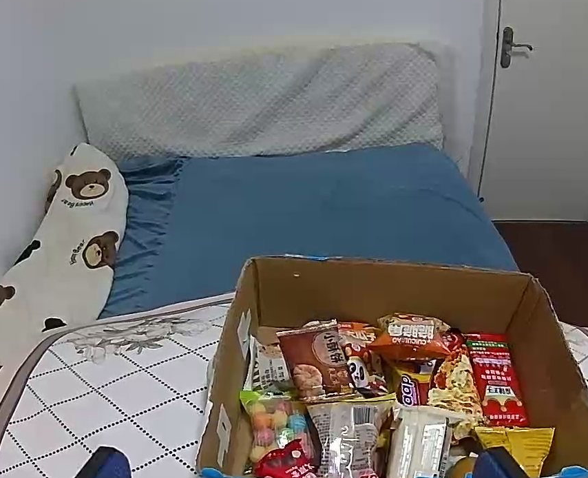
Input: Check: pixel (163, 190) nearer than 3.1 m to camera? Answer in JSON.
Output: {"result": true}
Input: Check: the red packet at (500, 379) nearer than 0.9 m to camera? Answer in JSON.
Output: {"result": true}
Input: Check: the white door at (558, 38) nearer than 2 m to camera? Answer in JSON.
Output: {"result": true}
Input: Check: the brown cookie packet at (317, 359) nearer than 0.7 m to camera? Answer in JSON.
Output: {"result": true}
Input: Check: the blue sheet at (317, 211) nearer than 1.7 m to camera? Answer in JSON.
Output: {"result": true}
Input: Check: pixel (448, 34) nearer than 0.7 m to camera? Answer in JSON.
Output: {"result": false}
